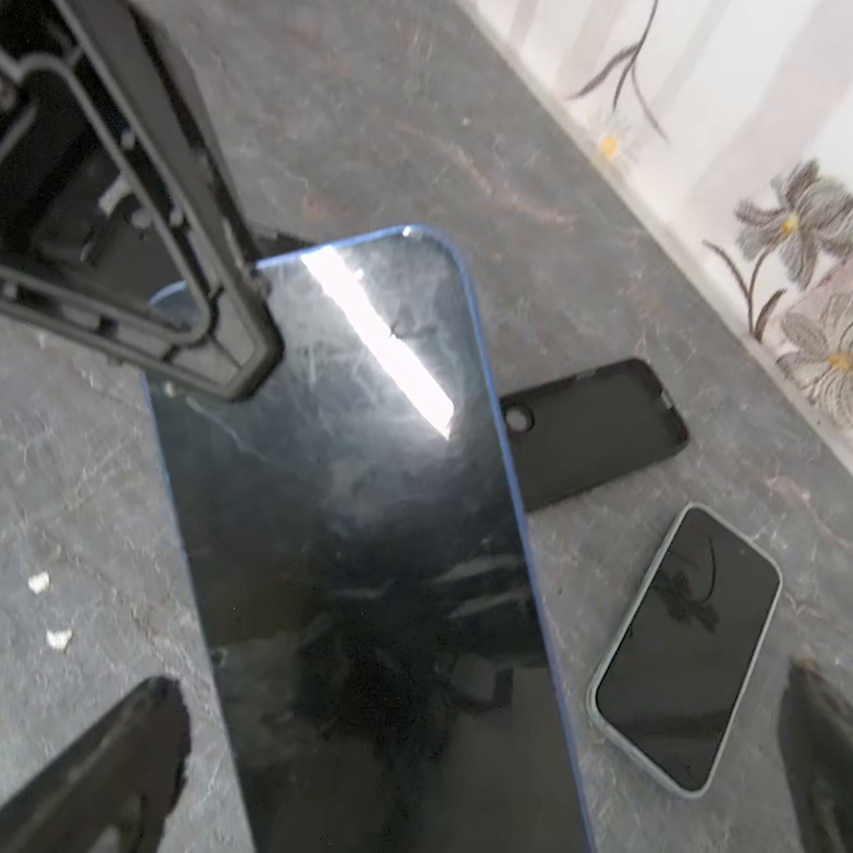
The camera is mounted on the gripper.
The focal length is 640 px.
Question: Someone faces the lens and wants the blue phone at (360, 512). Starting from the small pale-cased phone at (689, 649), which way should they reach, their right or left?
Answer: right

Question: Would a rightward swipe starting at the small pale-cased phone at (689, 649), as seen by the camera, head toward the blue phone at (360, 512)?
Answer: no

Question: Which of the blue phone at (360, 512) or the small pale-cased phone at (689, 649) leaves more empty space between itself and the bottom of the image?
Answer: the blue phone

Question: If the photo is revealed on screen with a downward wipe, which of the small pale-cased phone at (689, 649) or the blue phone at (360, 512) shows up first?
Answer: the blue phone

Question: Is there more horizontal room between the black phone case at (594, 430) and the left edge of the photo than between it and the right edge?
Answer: yes

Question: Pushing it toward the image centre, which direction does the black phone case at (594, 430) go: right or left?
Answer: left

